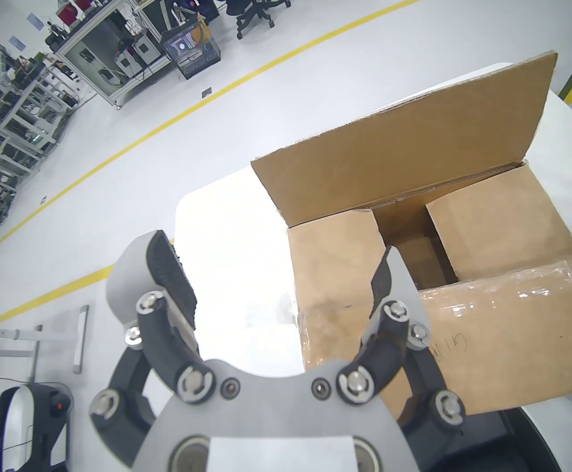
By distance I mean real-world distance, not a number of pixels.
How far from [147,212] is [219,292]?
63.09 inches

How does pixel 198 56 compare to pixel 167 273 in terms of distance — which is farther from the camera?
pixel 198 56

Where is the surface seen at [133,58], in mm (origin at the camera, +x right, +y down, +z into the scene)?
(-1813, -2256, 2479)

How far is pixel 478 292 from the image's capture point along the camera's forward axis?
0.203 metres

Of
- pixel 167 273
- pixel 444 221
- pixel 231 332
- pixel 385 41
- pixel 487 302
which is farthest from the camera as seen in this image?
pixel 385 41

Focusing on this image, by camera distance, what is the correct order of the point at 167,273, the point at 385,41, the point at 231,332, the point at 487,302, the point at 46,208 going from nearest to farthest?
the point at 167,273
the point at 487,302
the point at 231,332
the point at 385,41
the point at 46,208

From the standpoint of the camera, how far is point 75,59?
2308 mm

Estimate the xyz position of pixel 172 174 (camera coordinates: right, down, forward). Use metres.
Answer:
(-0.909, -0.546, 1.810)

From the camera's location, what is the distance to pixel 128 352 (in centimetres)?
7.4

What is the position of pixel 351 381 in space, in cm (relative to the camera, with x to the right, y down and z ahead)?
(2.1, 4.1, 6.0)

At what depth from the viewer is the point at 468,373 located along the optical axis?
0.615 ft

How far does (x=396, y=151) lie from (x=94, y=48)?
12.692ft

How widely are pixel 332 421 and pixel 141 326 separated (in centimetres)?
6.8

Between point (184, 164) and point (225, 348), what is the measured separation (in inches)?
69.01

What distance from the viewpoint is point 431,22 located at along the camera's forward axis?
1.433m

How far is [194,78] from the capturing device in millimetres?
2357

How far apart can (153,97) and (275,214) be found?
3077 mm

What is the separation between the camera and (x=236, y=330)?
0.456 metres

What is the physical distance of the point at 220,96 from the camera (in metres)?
2.001

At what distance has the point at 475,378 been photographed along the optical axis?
184 millimetres

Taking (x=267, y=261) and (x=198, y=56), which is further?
(x=198, y=56)

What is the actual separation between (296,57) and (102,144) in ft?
8.500

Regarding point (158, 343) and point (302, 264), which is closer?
point (158, 343)
